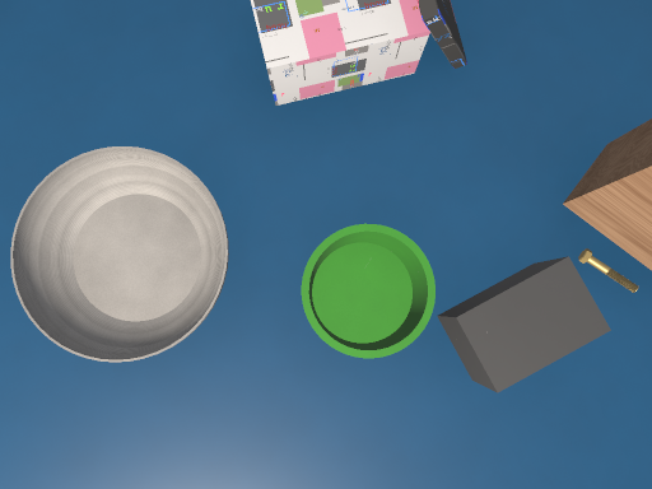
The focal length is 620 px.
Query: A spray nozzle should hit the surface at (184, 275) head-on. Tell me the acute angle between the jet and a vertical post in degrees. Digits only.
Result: 0
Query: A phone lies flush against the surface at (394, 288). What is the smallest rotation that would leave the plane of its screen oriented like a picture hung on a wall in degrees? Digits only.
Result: 90
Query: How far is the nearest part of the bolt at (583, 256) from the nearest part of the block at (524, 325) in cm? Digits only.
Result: 2
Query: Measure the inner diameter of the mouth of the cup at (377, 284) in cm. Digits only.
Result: 6
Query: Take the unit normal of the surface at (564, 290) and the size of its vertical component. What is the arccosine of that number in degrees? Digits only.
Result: 0
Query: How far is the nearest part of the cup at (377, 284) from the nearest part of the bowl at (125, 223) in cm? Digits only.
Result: 4
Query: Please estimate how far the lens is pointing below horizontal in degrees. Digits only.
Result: 84
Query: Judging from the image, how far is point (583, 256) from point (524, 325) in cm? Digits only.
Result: 8
